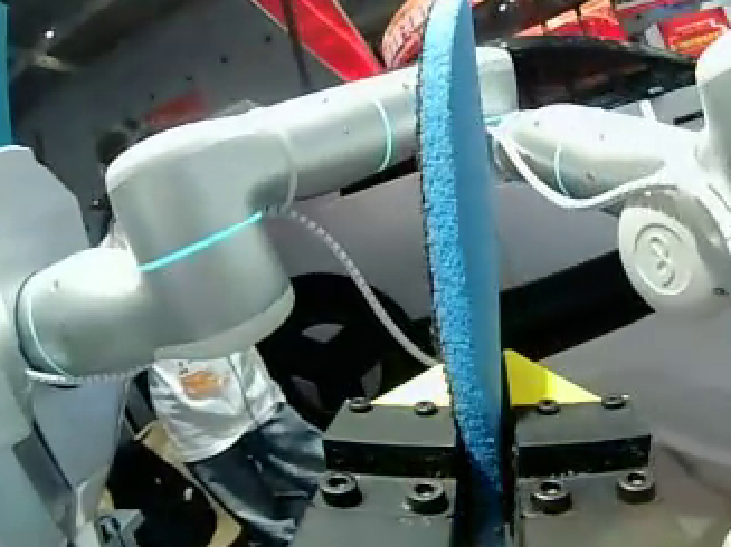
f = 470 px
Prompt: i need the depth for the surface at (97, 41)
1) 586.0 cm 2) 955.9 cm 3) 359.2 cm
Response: 1)

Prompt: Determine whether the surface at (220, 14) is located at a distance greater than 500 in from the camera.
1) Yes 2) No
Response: 2)

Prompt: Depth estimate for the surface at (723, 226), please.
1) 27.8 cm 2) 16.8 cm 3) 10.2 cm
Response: 2)

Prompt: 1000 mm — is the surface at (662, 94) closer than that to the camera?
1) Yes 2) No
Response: 2)

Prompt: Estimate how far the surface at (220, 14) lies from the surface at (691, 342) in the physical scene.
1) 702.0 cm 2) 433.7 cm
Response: 1)

